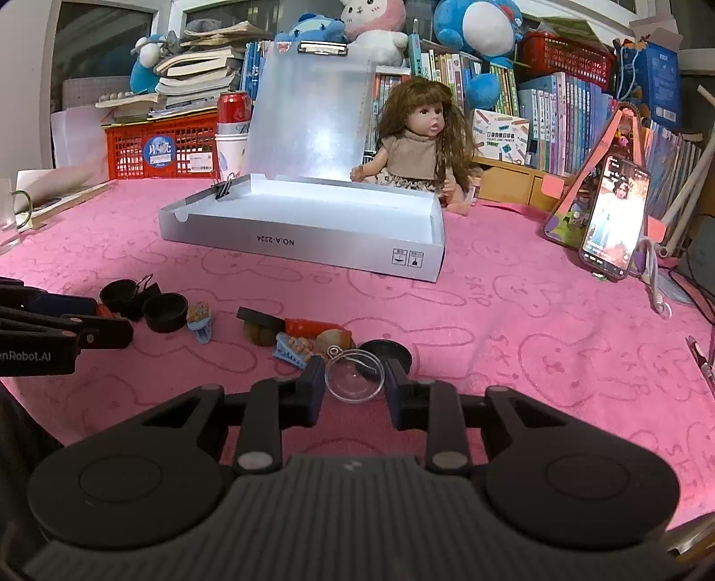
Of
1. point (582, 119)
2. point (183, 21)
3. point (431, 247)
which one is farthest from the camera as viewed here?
point (183, 21)

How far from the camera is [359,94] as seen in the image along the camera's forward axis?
0.56 metres

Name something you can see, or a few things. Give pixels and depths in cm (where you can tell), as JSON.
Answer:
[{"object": "stand", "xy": [573, 206], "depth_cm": 42.2}, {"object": "clear round suction cup", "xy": [355, 375]}, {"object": "blue clip", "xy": [290, 351], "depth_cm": 18.3}, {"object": "black cap", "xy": [386, 351], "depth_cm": 19.7}]

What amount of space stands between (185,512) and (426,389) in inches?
2.91

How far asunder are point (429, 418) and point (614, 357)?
9.43 inches

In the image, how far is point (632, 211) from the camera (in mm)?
325

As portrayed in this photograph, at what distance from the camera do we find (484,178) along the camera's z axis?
0.60m

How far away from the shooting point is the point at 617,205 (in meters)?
0.34

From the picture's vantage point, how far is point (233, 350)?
195 millimetres

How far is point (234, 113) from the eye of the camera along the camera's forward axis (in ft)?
1.75

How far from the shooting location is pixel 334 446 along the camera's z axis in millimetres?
144

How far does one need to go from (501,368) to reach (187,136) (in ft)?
2.40

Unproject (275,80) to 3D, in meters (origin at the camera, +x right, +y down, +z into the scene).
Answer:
(-0.153, -0.404, 0.560)

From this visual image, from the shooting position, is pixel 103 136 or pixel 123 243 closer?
pixel 123 243

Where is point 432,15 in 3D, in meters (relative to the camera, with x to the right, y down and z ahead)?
(0.201, -0.682, 0.624)

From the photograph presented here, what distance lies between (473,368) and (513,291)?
5.23 inches

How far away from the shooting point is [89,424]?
126 millimetres

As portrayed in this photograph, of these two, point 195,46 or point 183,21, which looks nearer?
point 195,46
